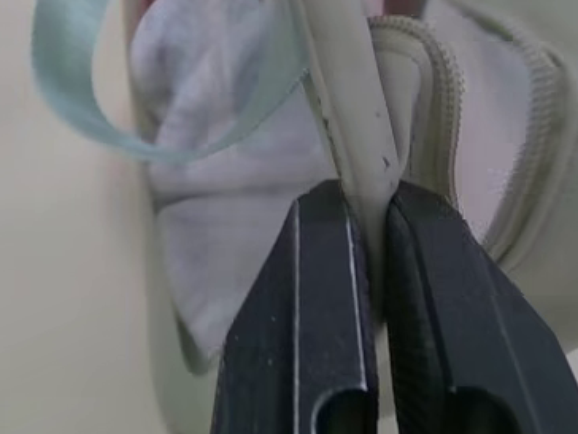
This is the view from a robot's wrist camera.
Q: For point (218,210) and point (450,42), how much farther from the camera is the first?
A: Around 10 cm deeper.
Q: For point (204,48) and point (523,267), how much farther from the camera is the first?
A: Around 11 cm deeper.
Q: How far is point (542,250) to point (450,42)?
A: My estimate is 4 cm.
Q: Please tell me the depth of point (542,250) as seen from the camera.
A: Depth: 10 cm.
Q: what depth is point (299,24) at
A: About 10 cm.
Q: I'm checking: point (416,29) further than 5 cm from the camera?
A: Yes.
Q: Can you measure point (204,48) to point (523,267)?
A: It comes to 14 cm.
